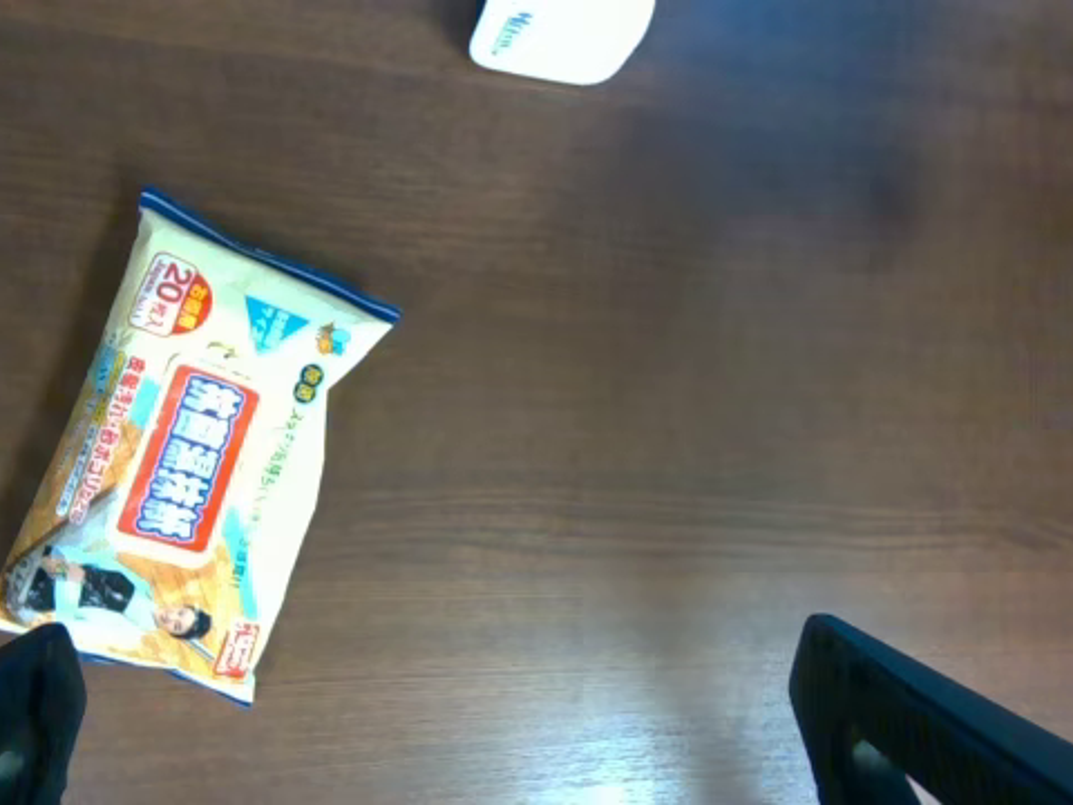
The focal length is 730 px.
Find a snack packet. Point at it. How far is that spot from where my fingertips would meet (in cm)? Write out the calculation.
Where the fingertips would meet: pixel (433, 661), depth ≈ 9.5 cm
Snack packet: pixel (175, 504), depth ≈ 34.7 cm
Forward = object depth − fingertip depth = 34.7 − 9.5 = 25.2 cm
Right of the fingertips ≈ -12.6 cm
Down from the fingertips ≈ 1.4 cm
Total distance = √(forward² + right² + down²) = √(25.2² + (-12.6)² + 1.4²) = 28.2 cm
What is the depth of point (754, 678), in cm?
45.8
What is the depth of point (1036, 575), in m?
0.517
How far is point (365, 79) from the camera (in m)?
0.405
